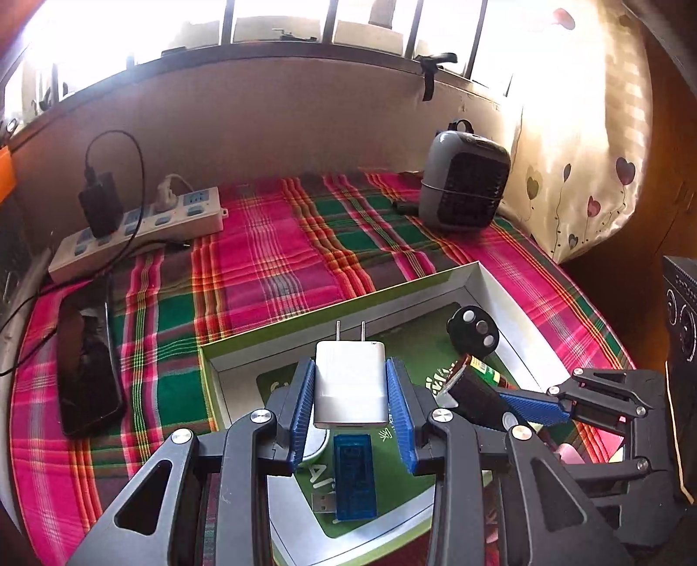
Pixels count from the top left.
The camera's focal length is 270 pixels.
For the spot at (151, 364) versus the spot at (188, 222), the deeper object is the spot at (188, 222).
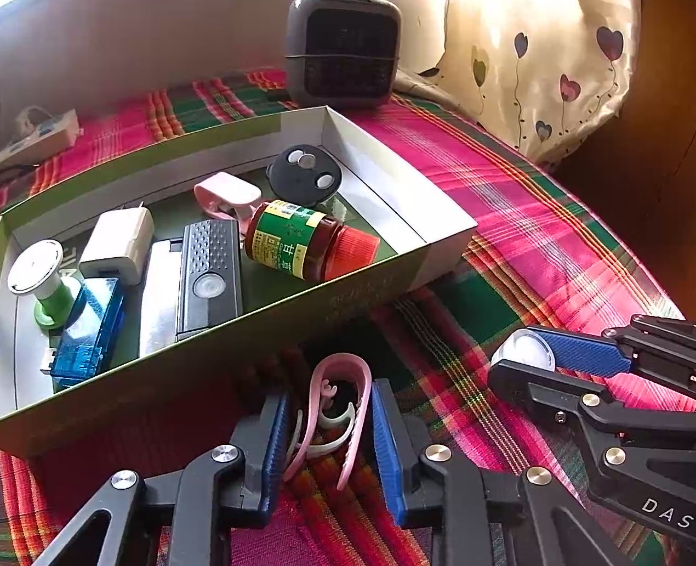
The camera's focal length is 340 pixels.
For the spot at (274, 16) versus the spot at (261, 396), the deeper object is the spot at (274, 16).
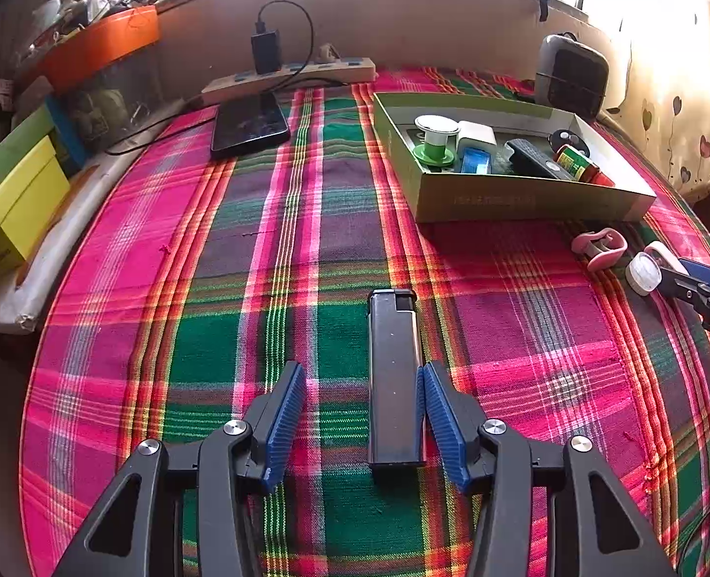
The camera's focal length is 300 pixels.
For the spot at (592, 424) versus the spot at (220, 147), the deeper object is the spot at (220, 147).
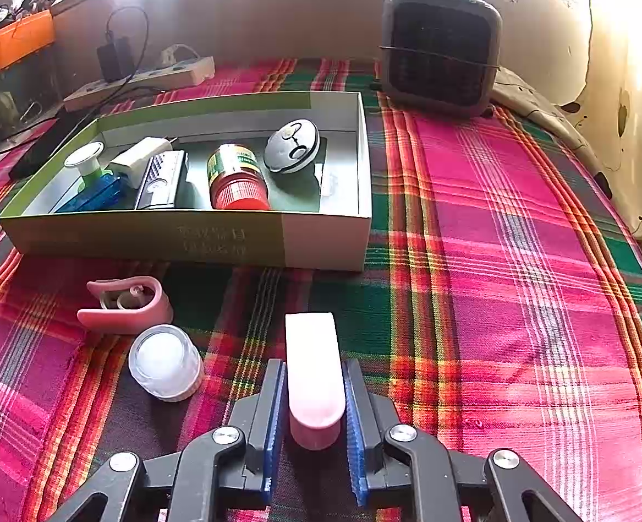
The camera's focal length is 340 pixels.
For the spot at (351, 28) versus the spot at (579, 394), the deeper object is the spot at (351, 28).
